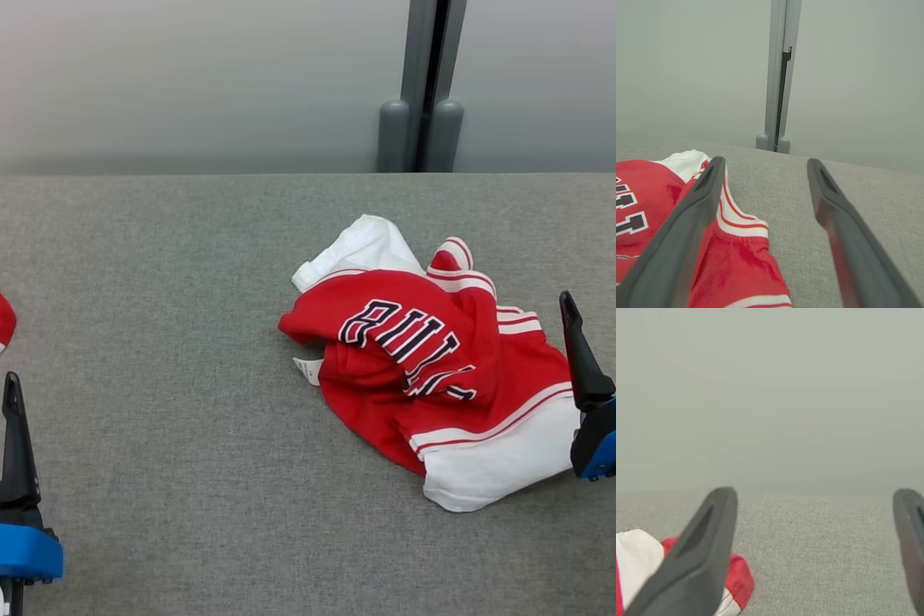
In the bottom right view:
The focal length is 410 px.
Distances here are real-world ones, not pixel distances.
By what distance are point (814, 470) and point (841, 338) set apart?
9.16 inches

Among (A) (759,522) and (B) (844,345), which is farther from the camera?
(B) (844,345)

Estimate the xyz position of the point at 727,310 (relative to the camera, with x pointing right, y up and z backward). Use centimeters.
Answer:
(-6.3, 23.3, -65.5)

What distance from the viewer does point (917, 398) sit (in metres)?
0.635

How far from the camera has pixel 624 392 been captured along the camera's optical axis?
2.480ft

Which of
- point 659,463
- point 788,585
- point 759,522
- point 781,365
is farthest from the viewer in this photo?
point 659,463

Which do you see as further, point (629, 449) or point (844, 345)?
point (629, 449)

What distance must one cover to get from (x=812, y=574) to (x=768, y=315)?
0.459 m

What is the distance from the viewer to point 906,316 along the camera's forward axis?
1.942 feet

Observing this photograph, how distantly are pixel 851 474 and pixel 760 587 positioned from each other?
44.9cm

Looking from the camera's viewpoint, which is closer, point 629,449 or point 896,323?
point 896,323

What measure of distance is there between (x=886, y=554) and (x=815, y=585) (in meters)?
0.069

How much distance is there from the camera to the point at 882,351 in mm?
620

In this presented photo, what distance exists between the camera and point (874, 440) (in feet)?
2.234

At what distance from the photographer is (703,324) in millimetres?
673

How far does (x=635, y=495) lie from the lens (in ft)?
1.617

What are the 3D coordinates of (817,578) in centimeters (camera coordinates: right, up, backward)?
(3.5, -8.6, -30.2)

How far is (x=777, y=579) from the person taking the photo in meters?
0.304

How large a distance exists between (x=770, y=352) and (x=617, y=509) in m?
0.346

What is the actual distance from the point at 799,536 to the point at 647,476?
526mm

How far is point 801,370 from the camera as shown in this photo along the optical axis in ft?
2.178

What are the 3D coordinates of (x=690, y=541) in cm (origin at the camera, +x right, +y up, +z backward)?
(-1.6, -1.7, -8.9)

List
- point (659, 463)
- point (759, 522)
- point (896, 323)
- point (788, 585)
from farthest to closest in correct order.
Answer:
point (659, 463), point (896, 323), point (759, 522), point (788, 585)
